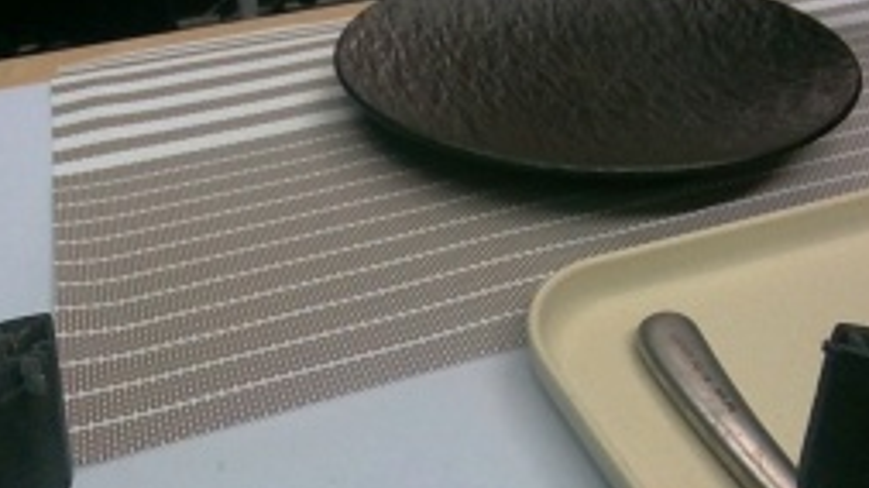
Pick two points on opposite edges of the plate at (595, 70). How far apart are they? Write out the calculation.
Real span ≈ 20.2 cm
Edge pixels: (334, 68), (856, 68)
Span in pixels = 856 - 334 = 522 px
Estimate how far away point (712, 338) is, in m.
0.208
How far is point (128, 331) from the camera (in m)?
0.225
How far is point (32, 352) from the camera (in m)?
0.083
